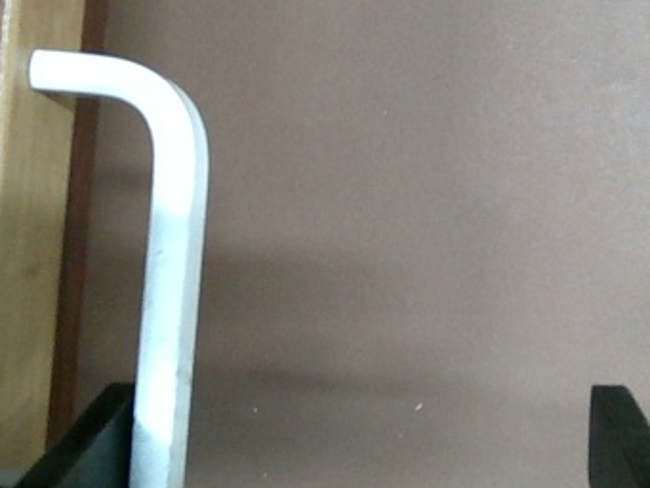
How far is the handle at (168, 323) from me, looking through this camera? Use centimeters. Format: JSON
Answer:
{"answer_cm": 13.4}
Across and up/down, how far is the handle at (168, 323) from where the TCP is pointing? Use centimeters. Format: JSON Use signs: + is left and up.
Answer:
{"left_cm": 3.5, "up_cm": 3.4}
